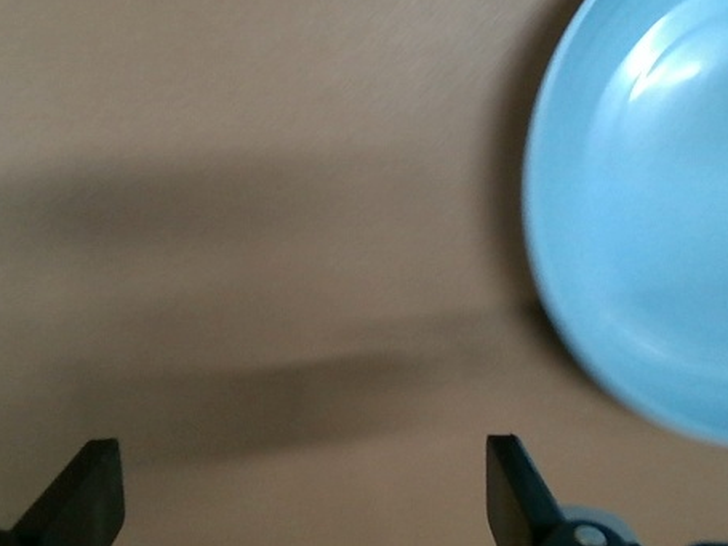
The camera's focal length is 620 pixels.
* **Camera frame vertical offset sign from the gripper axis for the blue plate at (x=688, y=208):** Up
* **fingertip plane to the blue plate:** 3in
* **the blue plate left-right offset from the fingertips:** Right by 5in
